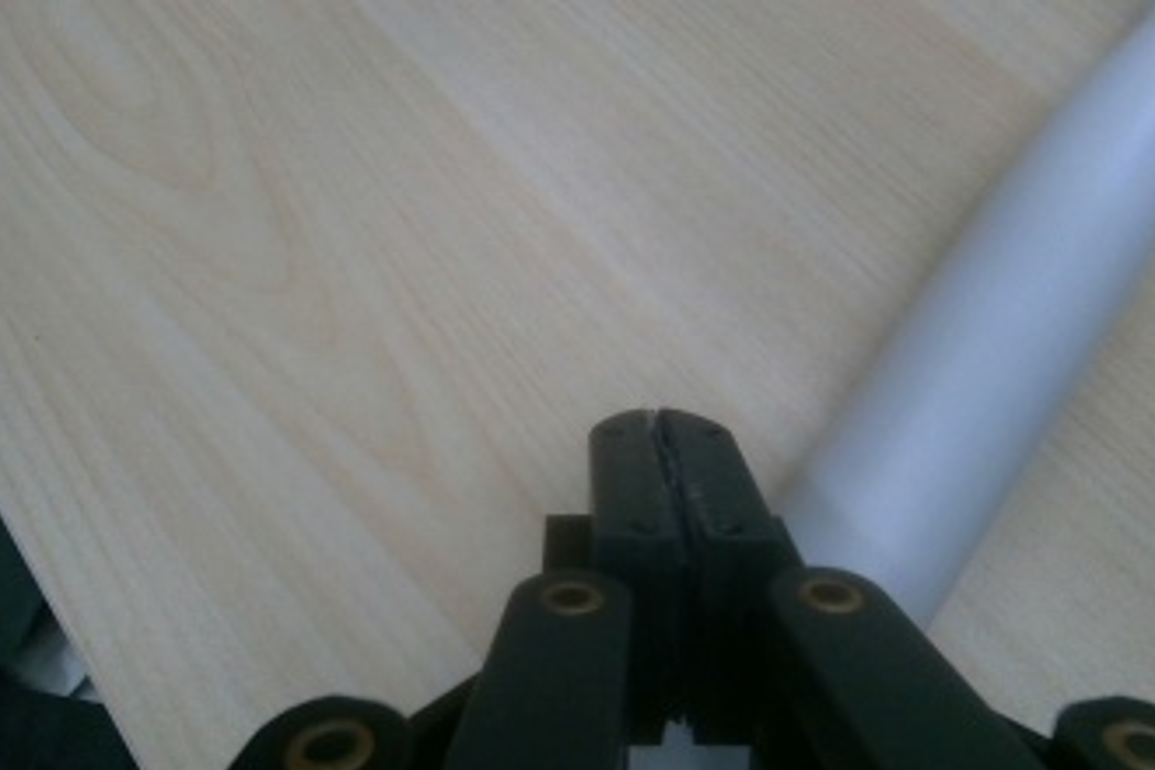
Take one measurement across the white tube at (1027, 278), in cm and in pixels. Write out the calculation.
Physical size ≈ 2.6 cm
Endpoints: (963, 239), (1107, 327)
Size in pixels = sqrt((1107 - 963)^2 + (327 - 239)^2) = 169 px
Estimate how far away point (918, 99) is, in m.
0.14
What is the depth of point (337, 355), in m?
0.14
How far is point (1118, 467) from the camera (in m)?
0.12
